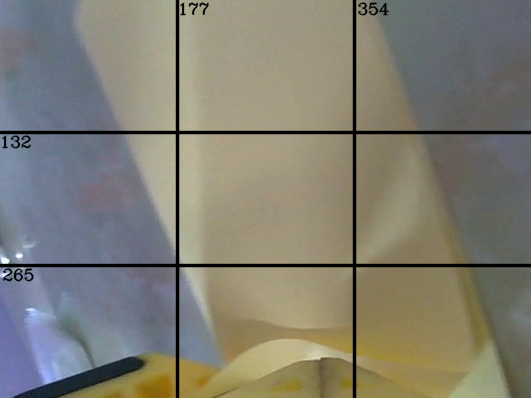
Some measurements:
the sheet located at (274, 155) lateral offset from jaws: 10 mm left
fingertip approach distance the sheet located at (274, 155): 21 mm
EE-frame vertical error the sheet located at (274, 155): 41 mm up
